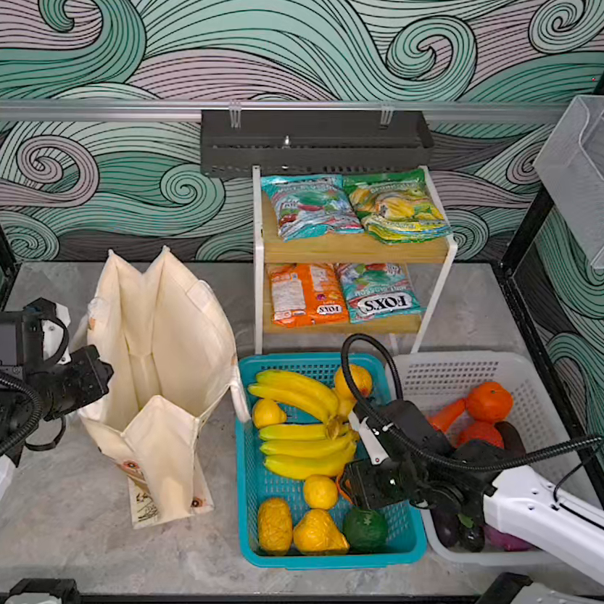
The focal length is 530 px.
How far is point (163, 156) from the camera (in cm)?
106.4
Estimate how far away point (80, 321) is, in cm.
75.9
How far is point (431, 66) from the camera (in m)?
0.927
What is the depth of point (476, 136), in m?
1.033
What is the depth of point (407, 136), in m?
0.964
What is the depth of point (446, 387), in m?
0.982
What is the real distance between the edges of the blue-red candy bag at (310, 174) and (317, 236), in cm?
12.5
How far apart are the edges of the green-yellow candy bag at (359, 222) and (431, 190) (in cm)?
13.7
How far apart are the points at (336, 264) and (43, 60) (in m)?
0.633
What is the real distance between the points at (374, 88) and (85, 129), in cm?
54.9
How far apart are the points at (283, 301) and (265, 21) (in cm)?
46.4
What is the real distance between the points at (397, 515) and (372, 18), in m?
0.790
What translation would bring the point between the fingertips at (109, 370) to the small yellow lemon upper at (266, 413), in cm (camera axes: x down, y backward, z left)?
9.9, -18.1, -23.4
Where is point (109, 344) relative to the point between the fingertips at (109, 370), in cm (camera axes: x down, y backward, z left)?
-3.6, -2.2, 0.5
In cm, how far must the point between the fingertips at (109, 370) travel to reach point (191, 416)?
16.0
